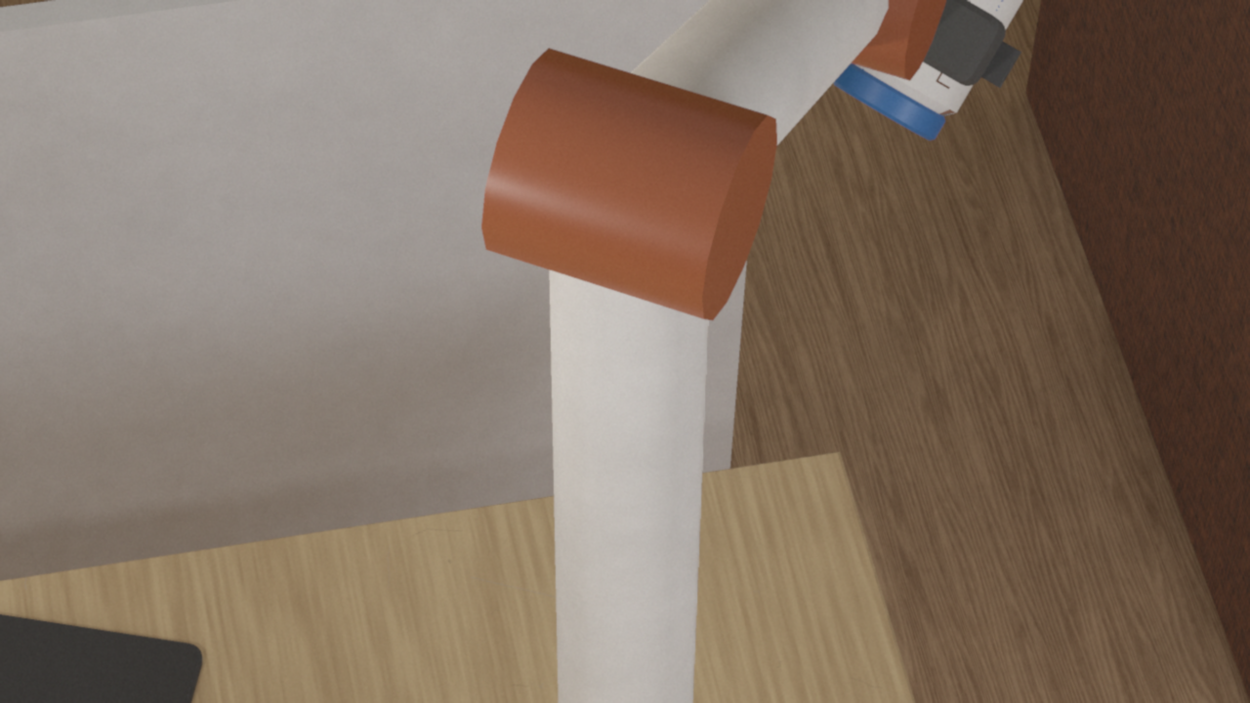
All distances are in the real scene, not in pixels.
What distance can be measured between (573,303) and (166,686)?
2.500ft

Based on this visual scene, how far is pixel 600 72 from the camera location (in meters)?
1.356

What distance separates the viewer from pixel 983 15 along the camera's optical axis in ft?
5.894

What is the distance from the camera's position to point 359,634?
6.959 ft

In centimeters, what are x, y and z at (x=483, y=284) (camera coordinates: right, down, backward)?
(-9.5, -4.5, -244.5)

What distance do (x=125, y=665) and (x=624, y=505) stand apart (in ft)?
2.213

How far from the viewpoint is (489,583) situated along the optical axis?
7.039 ft

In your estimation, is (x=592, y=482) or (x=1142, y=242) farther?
(x=1142, y=242)

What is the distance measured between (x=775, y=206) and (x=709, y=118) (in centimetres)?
190.5

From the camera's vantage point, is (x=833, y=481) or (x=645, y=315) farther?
(x=833, y=481)

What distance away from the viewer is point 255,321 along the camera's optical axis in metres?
2.426

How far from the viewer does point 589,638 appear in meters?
1.592

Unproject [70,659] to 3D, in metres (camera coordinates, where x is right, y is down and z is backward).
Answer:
(-0.320, 0.178, -2.096)

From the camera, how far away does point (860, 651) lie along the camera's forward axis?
2.122m

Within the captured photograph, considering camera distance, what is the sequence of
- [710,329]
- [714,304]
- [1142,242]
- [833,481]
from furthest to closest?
[1142,242]
[710,329]
[833,481]
[714,304]

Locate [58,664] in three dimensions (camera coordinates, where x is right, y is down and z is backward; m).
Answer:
(-0.327, 0.181, -2.093)

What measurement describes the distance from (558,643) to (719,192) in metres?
0.376

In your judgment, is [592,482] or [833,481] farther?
[833,481]

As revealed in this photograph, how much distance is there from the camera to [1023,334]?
3.156 m

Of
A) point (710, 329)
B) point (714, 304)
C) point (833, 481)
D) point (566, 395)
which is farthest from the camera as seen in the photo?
point (710, 329)

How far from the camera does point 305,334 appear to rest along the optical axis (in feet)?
8.030

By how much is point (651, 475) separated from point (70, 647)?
715mm

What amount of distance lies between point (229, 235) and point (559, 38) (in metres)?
0.260
